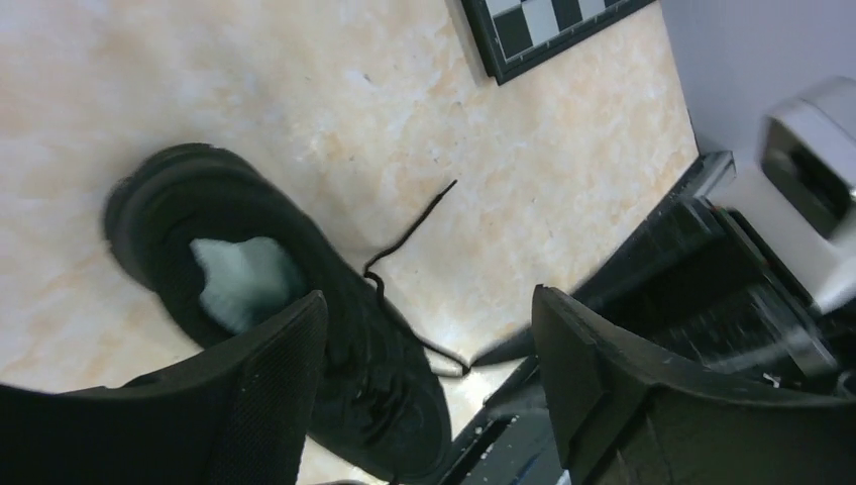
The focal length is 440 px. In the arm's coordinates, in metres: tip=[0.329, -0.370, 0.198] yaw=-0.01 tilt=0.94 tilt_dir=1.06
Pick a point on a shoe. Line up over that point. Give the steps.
Shoe: at (206, 231)
Going straight down, the gripper lands at: (333, 266)
Offset right in the picture ≈ -0.062 m
Offset up in the picture ≈ 0.021 m
Picture right, in the arm's axes = (cos(yaw), sin(yaw)) = (cos(-0.01), sin(-0.01)) = (1.000, -0.010)
Picture up, in the arm's axes = (-sin(yaw), cos(yaw)) = (0.010, 1.000)
Move = offset right × picture right + offset up × picture up = -0.062 × (1.000, -0.010) + 0.021 × (0.010, 1.000) = (-0.062, 0.022) m
New position = tip + move = (0.329, -0.370) + (-0.062, 0.022) = (0.267, -0.348) m
Length of the move = √((-0.062)² + 0.022²) = 0.066 m
Lined up already (within 0.02 m)? 0.066 ≥ 0.02, so no
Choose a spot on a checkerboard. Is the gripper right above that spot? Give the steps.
Checkerboard: at (524, 29)
Going straight down, the gripper lands at: (333, 266)
Offset right in the picture ≈ 0.190 m
Offset up in the picture ≈ 0.182 m
Picture right, in the arm's axes = (cos(yaw), sin(yaw)) = (cos(-0.01), sin(-0.01)) = (1.000, -0.010)
Picture up, in the arm's axes = (-sin(yaw), cos(yaw)) = (0.010, 1.000)
Move = offset right × picture right + offset up × picture up = 0.190 × (1.000, -0.010) + 0.182 × (0.010, 1.000) = (0.192, 0.180) m
New position = tip + move = (0.329, -0.370) + (0.192, 0.180) = (0.521, -0.190) m
Length of the move = √(0.192² + 0.180²) = 0.263 m
Lined up (within 0.02 m)? 0.263 ≥ 0.02, so no
